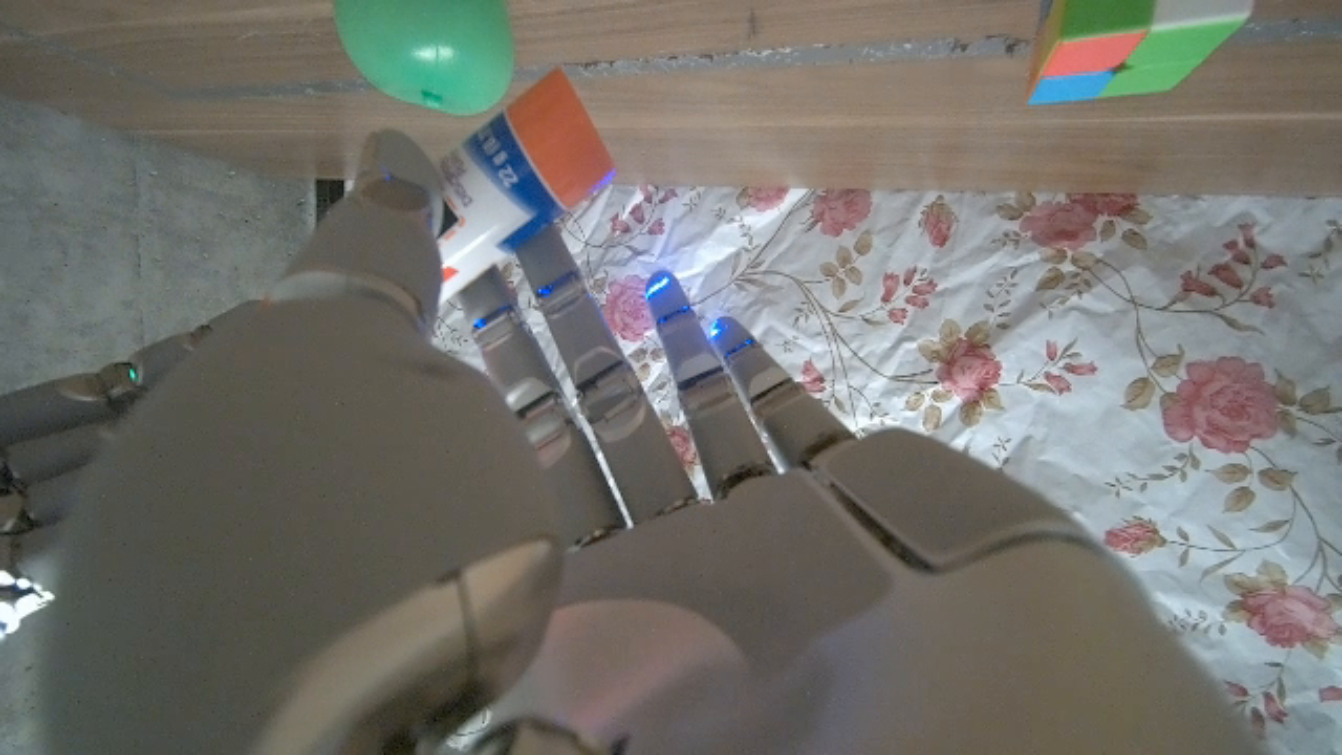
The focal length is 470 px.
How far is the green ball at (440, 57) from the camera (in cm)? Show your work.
Real span: about 6.5 cm
Edges: (351, 57), (512, 57)
Apparent span = 512 - 351 = 161 px
Distance from the camera = focal length * real span / apparent span = 470 * 6.5 / 161 = 19.0 cm
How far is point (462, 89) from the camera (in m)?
0.201
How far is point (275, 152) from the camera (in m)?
0.590
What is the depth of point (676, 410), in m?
0.602
